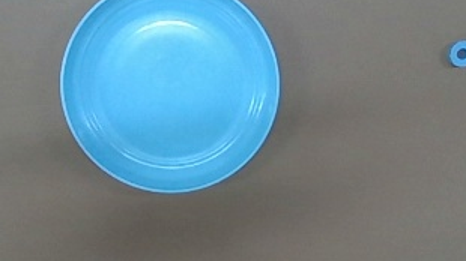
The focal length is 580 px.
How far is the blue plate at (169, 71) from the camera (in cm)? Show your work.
Actual span ≈ 19.7 cm
Opposite edges: (93, 8), (246, 161)
Span in pixels = √((246 - 93)² + (161 - 8)²) = 216 px
Distance = focal length × actual span / span in pixels = 580 × 19.7 / 216 = 52.9 cm
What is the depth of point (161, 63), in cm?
54.1
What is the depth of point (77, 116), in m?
0.533
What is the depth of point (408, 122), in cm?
57.1
